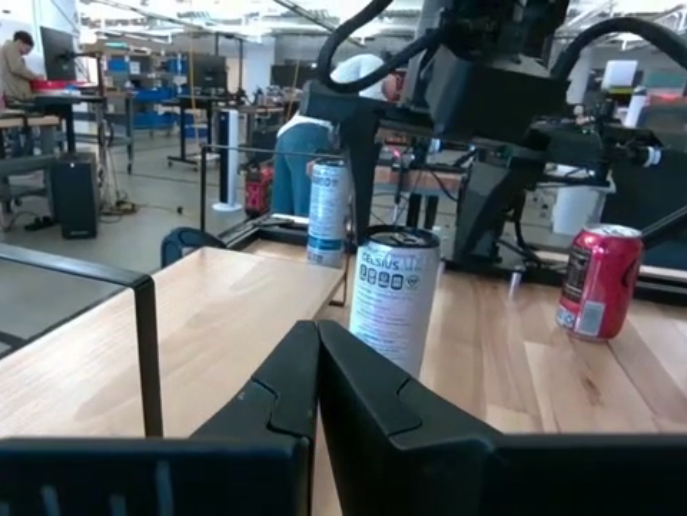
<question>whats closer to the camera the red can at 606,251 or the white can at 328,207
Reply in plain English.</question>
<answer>The red can is closest.</answer>
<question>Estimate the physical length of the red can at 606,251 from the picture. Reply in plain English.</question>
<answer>That's around 12.6 cm.</answer>
